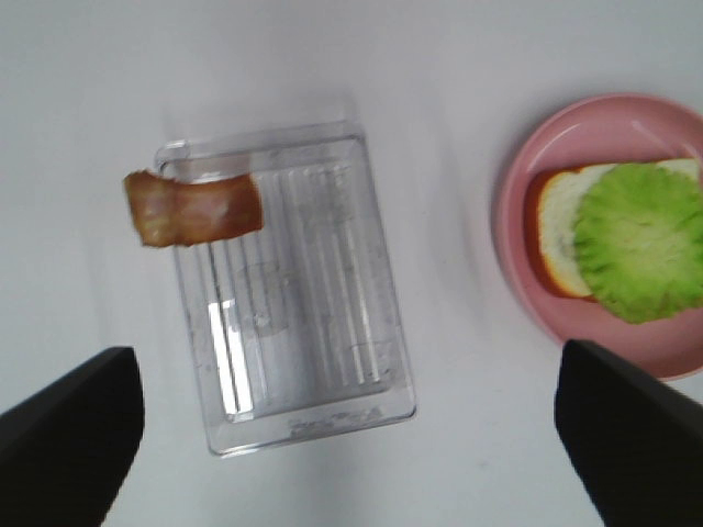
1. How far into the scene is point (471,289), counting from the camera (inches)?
15.8 inches
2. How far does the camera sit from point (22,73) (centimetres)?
37.1 centimetres
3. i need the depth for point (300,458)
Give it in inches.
14.9 inches
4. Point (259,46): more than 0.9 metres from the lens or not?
no
